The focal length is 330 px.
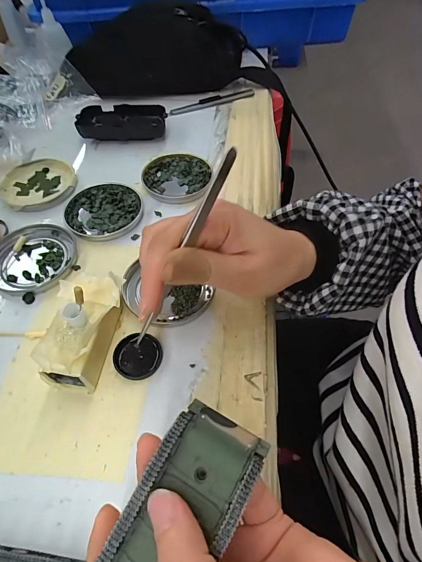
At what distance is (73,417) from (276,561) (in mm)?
153

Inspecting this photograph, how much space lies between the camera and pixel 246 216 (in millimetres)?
209

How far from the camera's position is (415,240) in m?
0.30

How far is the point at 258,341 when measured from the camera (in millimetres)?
261

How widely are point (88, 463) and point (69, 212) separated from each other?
24.1cm

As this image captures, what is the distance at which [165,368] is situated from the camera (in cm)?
25.0

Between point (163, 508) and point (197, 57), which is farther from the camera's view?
point (197, 57)

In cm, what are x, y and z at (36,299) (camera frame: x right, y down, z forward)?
(-15.2, 1.6, 28.8)

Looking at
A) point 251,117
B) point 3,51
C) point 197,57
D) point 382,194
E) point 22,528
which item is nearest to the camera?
point 22,528

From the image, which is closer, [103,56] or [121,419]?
[121,419]

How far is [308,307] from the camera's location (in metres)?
0.26

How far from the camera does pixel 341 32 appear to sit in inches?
23.94

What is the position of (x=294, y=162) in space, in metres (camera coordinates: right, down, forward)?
(0.428, -0.611, 1.692)

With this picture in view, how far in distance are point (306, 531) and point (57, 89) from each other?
58.0 centimetres

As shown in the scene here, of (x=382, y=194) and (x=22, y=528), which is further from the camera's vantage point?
(x=382, y=194)

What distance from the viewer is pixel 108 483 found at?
208 mm

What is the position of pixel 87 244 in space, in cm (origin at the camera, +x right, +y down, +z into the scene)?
(-12.1, -3.6, 32.4)

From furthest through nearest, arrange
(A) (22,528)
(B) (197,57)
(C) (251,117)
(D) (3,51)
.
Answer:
(D) (3,51) → (B) (197,57) → (C) (251,117) → (A) (22,528)

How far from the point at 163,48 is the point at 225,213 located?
0.42 metres

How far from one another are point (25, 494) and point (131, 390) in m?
0.09

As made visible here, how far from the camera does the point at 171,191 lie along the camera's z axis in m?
0.37

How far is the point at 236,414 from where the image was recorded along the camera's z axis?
0.756 feet

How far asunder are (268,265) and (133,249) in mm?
158
